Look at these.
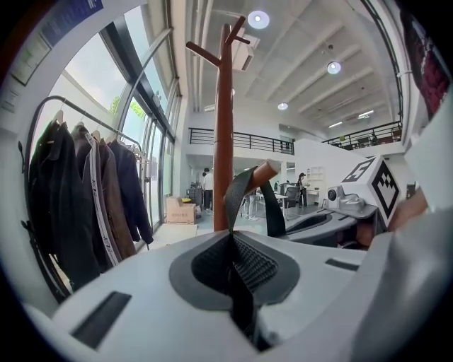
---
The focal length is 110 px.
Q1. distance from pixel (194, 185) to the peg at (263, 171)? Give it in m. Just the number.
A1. 3.27

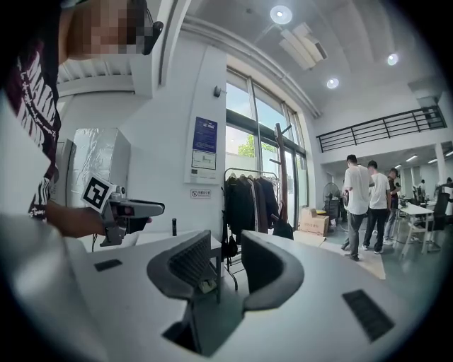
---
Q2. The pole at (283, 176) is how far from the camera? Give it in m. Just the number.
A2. 0.64

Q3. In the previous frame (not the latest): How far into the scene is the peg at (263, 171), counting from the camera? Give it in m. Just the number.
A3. 0.11

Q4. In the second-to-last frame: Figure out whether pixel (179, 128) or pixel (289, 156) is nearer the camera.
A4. pixel (179, 128)

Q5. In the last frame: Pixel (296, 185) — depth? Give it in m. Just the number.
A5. 2.83

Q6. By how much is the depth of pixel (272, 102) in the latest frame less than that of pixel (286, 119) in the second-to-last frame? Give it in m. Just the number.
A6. 2.44

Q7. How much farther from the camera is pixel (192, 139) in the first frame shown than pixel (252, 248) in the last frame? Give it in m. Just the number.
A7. 4.52

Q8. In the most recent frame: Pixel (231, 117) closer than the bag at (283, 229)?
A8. No.

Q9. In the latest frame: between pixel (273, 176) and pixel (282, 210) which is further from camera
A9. pixel (273, 176)

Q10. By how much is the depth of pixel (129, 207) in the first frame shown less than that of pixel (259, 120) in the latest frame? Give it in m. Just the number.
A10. 1.89

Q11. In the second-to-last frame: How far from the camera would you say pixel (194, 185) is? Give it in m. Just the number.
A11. 3.20

